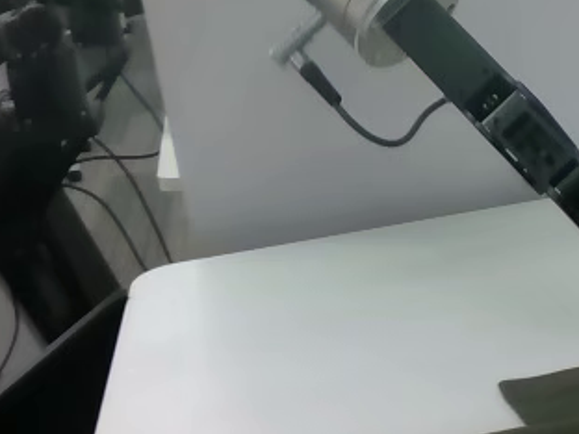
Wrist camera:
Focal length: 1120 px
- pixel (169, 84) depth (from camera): 0.85 metres
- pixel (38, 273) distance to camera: 1.91 metres
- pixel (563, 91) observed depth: 0.85 metres
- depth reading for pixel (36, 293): 1.92 metres
